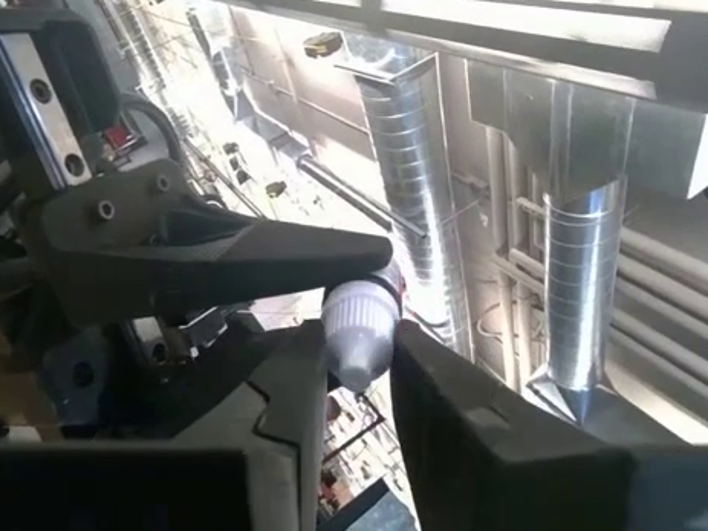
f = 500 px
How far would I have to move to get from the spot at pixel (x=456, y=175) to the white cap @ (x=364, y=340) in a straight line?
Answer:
3.06 m
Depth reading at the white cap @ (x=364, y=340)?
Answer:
0.10 m
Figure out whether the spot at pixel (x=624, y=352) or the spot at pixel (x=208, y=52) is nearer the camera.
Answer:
the spot at pixel (x=624, y=352)
